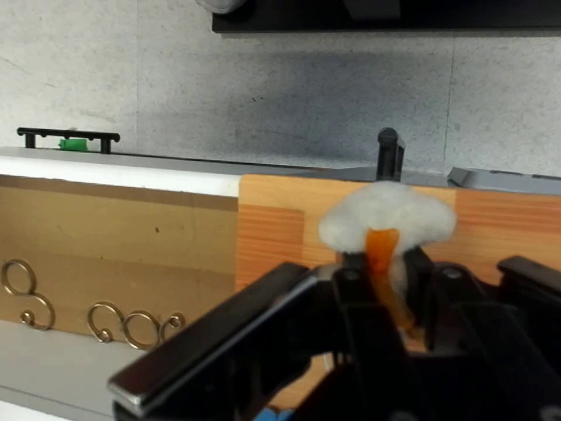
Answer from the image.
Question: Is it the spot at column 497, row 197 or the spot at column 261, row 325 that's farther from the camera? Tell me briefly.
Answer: It's the spot at column 497, row 197.

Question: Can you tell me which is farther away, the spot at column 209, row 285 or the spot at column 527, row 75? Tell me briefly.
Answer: The more distant is the spot at column 527, row 75.

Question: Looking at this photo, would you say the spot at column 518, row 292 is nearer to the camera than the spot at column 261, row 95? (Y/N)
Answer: Y

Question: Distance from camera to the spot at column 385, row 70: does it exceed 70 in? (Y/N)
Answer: N

